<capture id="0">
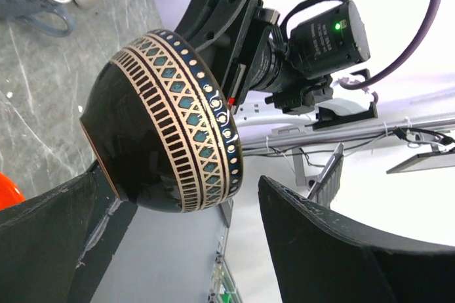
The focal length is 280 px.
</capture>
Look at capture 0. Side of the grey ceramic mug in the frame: left.
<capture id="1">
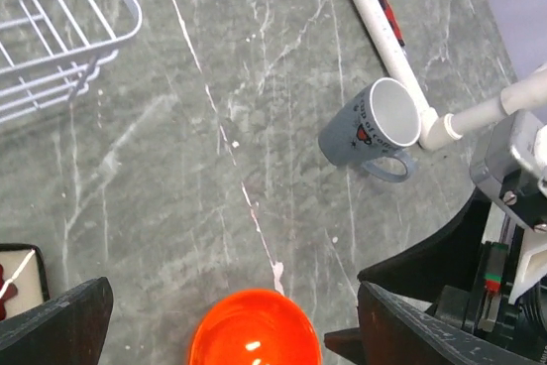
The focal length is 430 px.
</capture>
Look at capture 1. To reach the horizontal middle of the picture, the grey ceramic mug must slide left.
